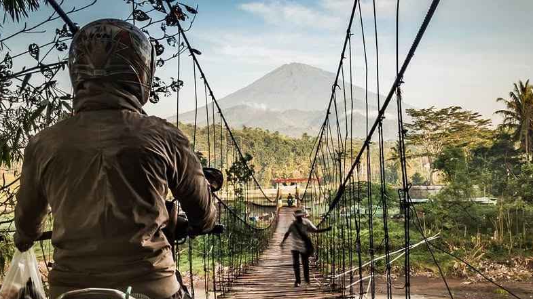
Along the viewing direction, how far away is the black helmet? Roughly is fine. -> 1.9 meters from the camera.
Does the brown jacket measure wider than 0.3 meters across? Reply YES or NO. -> YES
